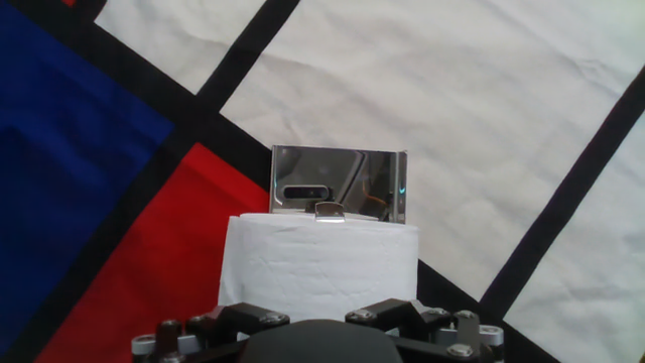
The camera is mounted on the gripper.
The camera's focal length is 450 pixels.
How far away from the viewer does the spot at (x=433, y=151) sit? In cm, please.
37.6cm
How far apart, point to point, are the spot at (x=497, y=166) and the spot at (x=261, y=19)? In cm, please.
22.9cm
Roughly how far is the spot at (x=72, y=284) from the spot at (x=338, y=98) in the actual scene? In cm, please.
26.1cm
